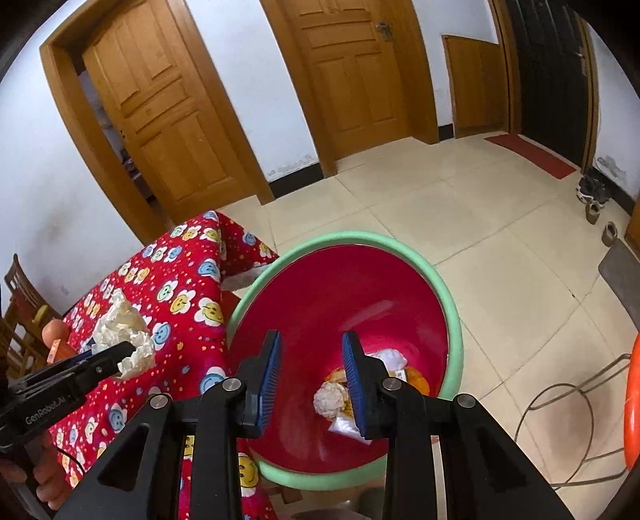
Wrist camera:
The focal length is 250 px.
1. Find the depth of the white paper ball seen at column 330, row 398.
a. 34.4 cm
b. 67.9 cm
a.
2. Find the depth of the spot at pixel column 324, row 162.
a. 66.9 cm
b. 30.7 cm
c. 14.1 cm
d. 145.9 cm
d.
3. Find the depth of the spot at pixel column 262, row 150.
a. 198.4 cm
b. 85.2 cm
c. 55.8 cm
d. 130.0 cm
d.
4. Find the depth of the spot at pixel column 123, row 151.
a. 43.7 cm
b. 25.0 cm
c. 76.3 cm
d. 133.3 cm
d.
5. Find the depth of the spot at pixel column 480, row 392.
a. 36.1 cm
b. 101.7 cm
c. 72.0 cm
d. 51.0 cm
d.
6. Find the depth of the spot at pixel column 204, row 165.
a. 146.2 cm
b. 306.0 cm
a.
